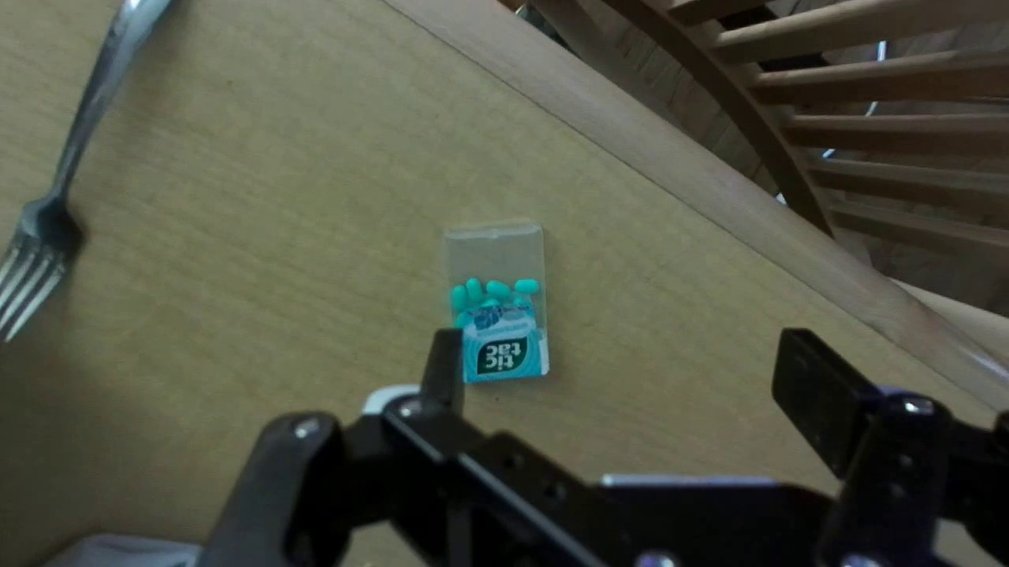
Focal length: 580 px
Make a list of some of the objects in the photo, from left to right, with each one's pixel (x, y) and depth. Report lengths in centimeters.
1. silver metal fork: [46, 240], 23.7 cm
2. tic tac box: [496, 294], 26.9 cm
3. wooden chair: [888, 150], 38.3 cm

